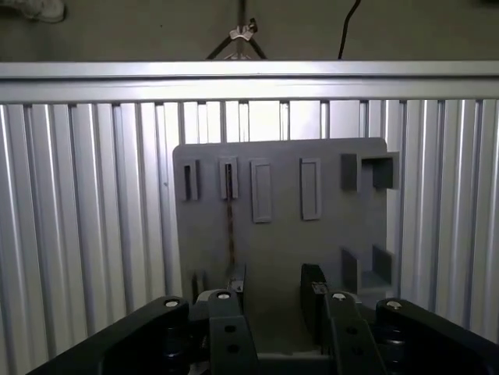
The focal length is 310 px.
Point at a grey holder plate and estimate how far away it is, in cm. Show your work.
Position in the image: (309, 203)
Edges: (180, 250), (385, 242)
Apparent size = √((385 − 180)² + (250 − 242)²) = 205 px
Real size ≈ 20.4 cm
Distance from the camera = focal length × real size / apparent size = 310 × 20.4 / 205 = 30.8 cm
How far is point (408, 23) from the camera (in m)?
1.059
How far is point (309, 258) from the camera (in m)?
0.305
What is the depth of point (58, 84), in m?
0.280
